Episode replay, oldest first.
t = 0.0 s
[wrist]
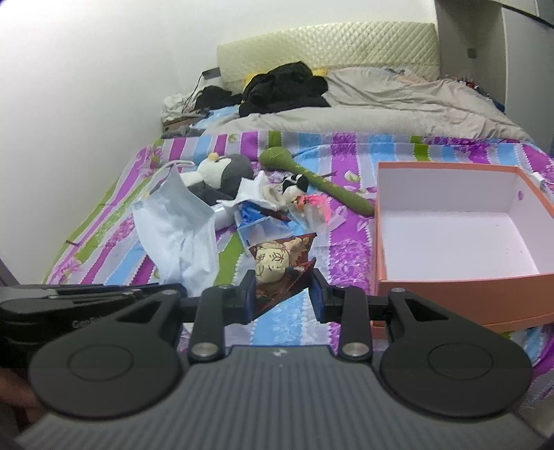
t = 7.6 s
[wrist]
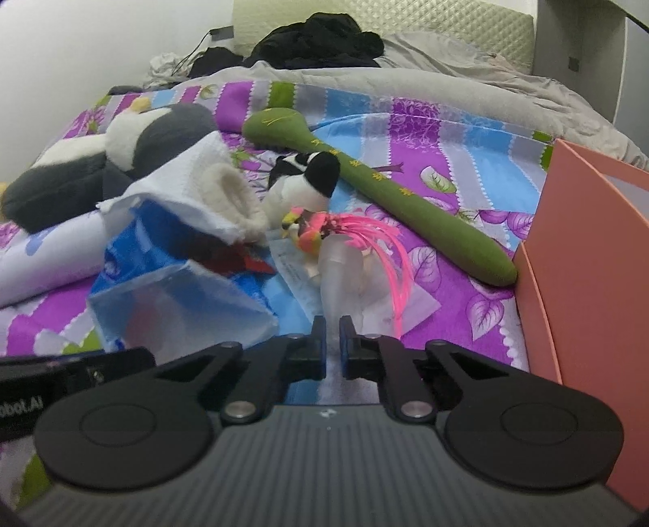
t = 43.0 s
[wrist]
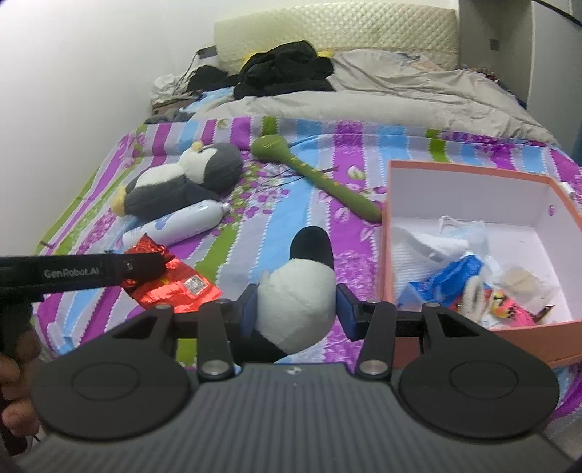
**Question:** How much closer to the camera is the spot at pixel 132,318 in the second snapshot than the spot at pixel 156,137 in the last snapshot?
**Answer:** 70.7 cm

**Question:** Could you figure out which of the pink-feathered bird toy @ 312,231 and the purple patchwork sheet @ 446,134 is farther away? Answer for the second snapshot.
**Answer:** The purple patchwork sheet

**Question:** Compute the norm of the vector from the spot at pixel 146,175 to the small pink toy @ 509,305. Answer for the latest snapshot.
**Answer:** 71.1 cm

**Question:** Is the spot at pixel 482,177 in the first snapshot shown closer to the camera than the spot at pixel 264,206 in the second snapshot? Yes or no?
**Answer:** No

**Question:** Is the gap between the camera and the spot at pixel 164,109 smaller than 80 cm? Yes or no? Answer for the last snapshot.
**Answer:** No

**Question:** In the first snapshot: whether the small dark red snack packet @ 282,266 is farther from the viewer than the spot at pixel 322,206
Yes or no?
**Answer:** No

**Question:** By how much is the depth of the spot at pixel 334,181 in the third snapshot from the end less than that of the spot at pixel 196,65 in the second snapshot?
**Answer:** 70.2 cm

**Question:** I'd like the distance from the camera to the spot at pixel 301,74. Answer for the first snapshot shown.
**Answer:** 115.0 cm

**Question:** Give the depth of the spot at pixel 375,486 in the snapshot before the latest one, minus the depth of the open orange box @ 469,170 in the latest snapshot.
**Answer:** -34.4 cm

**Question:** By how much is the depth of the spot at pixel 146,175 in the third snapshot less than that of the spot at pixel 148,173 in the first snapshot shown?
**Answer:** 43.9 cm

